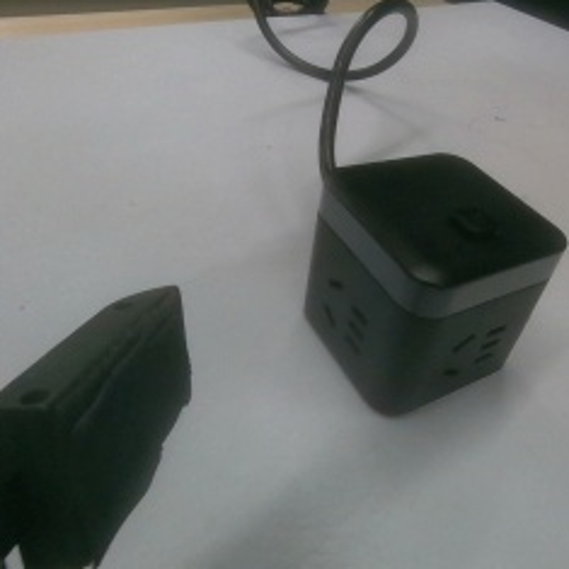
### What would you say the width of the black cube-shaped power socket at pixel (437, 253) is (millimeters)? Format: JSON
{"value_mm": 74}

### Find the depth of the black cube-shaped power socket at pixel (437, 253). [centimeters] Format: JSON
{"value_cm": 14.0}

